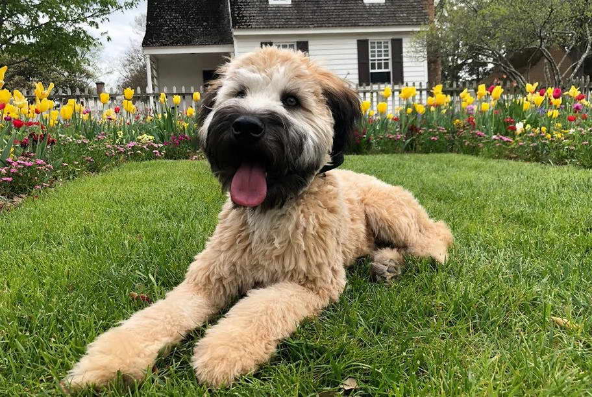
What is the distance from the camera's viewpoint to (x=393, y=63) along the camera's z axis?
19.4m

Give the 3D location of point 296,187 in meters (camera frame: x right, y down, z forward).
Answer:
(0.00, -0.06, 2.07)

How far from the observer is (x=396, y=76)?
64.0ft

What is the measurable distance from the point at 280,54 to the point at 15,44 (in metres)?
20.2

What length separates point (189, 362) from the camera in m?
1.56

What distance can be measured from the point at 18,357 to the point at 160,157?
6631 millimetres

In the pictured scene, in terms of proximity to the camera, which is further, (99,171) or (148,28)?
(148,28)

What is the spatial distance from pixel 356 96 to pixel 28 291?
207cm

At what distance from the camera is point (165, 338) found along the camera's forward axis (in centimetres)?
161

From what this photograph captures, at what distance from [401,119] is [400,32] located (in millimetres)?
12286

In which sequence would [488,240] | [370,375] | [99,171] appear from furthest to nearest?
[99,171] > [488,240] > [370,375]

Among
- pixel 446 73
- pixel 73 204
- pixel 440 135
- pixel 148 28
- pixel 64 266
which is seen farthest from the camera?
pixel 446 73

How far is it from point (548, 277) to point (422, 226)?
0.85m

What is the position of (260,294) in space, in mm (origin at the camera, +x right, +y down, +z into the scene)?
(-162, 437, 1844)

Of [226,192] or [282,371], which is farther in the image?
[226,192]

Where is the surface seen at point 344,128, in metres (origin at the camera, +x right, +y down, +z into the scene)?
(0.28, -0.40, 2.32)

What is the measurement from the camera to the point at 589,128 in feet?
21.4

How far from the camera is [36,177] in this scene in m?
4.76

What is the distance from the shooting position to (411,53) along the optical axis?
19.1 meters

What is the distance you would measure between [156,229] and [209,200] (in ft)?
3.71

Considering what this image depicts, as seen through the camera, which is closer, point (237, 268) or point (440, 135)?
point (237, 268)

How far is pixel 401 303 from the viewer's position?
6.45ft

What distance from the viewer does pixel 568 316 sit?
181cm
